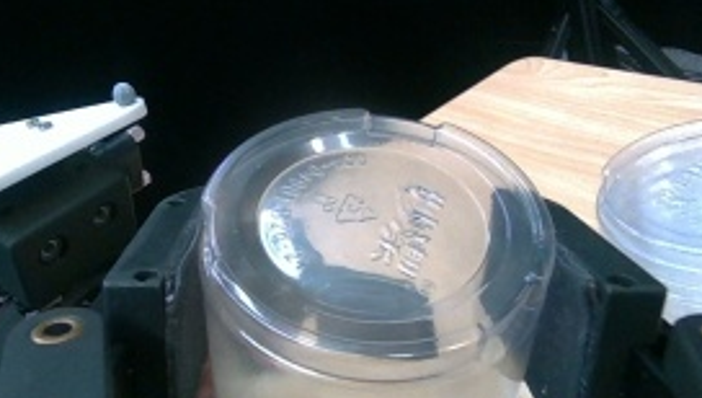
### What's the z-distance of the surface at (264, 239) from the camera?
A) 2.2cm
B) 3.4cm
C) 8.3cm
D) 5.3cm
C) 8.3cm

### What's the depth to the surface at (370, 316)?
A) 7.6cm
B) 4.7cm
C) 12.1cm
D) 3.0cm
A) 7.6cm

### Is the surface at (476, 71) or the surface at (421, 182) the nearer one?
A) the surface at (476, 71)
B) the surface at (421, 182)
B) the surface at (421, 182)

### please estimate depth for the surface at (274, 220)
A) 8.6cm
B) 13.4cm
A) 8.6cm

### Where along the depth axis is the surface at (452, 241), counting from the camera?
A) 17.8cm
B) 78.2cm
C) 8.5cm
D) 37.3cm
C) 8.5cm

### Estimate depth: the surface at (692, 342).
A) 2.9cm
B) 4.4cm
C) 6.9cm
C) 6.9cm

